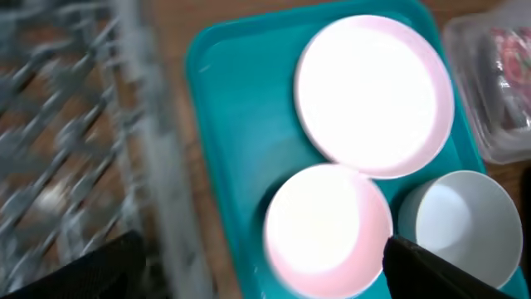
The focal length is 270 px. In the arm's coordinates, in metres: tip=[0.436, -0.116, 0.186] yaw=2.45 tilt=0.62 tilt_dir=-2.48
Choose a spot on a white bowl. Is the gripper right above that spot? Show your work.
White bowl: pixel (327, 228)
Going straight down, the gripper lands at: (238, 209)
Error right in the picture ≈ 0.093 m
Error up in the picture ≈ -0.019 m
Picture right, in the arm's axes = (cos(yaw), sin(yaw)) = (cos(2.45), sin(2.45)) = (-0.770, 0.638)
Picture up, in the arm's axes = (-sin(yaw), cos(yaw)) = (-0.638, -0.770)
Move = error right * picture right + error up * picture up = 0.093 * (-0.770, 0.638) + (-0.019) * (-0.638, -0.770) = (-0.059, 0.074) m
New position = tip + move = (0.436, -0.116) + (-0.059, 0.074) = (0.377, -0.042) m
Distance to move = sqrt((-0.059)^2 + 0.074^2) = 0.095 m
Lined up (within 0.02 m)? 0.095 >= 0.02, so no
